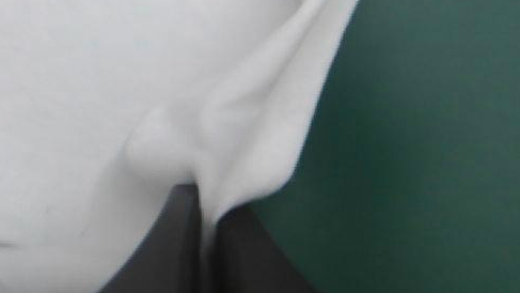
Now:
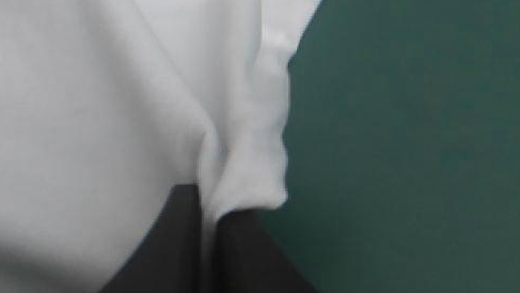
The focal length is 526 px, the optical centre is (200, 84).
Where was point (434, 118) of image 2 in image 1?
out of view
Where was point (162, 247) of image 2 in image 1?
on the gripper
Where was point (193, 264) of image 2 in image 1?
on the gripper
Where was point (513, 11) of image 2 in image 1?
out of view
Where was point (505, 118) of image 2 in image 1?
out of view
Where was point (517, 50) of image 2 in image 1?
out of view
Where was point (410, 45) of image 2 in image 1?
out of view
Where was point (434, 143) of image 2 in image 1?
out of view
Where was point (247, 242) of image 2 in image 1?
on the gripper
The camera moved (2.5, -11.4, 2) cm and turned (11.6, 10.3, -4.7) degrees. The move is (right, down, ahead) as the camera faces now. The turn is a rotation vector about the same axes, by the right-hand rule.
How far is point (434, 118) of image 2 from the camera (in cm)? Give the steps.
Match in image 1: out of view, so can't triangulate
Depth: about 22.3 cm
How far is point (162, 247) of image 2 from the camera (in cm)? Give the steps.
Match in image 1: it moves with the camera, so can't triangulate
Depth: about 9.0 cm
